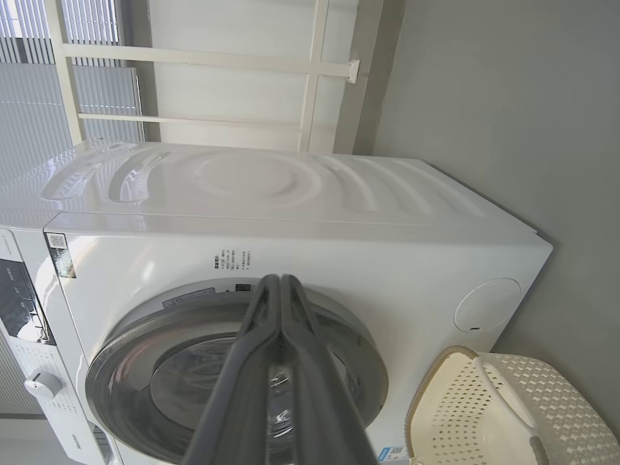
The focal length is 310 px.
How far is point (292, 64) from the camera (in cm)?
103.0
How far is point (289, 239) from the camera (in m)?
0.37
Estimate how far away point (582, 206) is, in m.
0.41
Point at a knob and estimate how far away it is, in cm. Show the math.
Position in the image: (44, 383)
Endpoints: (31, 373), (54, 396)
Size in the image = sqrt((54 - 31)^2 + (396 - 373)^2) = 33 px
Real size: about 4.8 cm
Depth = focal length * real size / size in the image = 310 * 4.8 / 33 = 45.1 cm
